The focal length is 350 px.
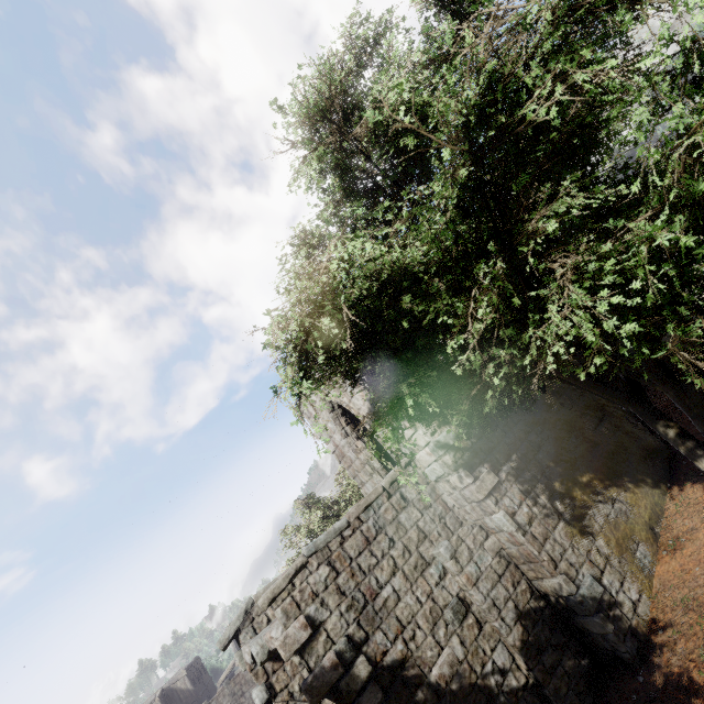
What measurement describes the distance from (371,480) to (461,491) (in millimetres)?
4418

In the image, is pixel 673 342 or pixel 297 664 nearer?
pixel 673 342

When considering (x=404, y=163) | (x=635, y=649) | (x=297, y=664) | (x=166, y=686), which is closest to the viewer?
(x=404, y=163)

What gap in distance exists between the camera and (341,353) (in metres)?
5.56

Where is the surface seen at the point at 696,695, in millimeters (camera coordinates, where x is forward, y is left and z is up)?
(5770, -5652, -5634)

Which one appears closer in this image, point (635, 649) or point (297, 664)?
point (635, 649)

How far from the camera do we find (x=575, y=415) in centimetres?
1026

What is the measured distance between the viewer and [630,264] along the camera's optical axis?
135 inches

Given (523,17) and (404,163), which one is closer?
(523,17)

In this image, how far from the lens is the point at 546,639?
7660 mm

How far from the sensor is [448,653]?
7.34 meters

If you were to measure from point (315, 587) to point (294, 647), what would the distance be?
3.39 ft

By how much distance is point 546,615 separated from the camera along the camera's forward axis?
25.9ft

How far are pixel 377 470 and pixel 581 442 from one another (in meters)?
6.08

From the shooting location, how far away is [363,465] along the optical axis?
12445 millimetres

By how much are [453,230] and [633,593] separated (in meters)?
9.09

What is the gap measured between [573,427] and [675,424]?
372cm

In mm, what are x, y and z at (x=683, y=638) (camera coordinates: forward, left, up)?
(6574, -6194, -5352)

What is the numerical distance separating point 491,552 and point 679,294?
6917 millimetres

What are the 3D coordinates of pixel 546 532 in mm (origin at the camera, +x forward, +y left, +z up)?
(8039, -4434, -4133)

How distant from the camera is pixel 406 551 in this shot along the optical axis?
8.34 m

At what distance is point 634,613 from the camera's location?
294 inches

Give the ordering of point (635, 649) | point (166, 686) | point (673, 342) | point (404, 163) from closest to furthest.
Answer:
point (673, 342)
point (404, 163)
point (635, 649)
point (166, 686)
